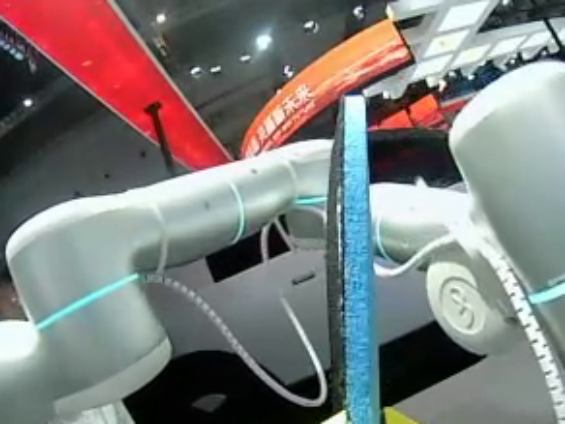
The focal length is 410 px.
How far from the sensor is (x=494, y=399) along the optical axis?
67.1 cm

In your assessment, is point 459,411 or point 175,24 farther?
point 175,24

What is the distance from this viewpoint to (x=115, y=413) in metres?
1.338

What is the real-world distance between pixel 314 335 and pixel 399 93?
17.894ft

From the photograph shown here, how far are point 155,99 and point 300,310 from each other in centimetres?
509.2

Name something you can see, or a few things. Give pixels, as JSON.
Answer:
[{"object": "insole", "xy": [355, 304]}]

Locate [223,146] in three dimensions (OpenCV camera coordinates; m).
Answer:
(-1.123, -1.232, 7.594)

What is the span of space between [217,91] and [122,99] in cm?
164.3

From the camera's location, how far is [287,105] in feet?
21.464

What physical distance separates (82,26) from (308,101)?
372.0 centimetres

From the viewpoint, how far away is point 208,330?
2.574m

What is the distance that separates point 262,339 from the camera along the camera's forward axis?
8.267 feet

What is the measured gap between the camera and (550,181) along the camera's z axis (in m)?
0.158

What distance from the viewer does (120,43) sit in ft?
17.635

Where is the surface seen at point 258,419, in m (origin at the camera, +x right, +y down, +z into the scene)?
(-0.208, 1.350, 2.481)

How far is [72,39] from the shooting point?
4.980 meters

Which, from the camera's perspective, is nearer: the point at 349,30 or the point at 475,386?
the point at 475,386

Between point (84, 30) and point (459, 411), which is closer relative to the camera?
point (459, 411)
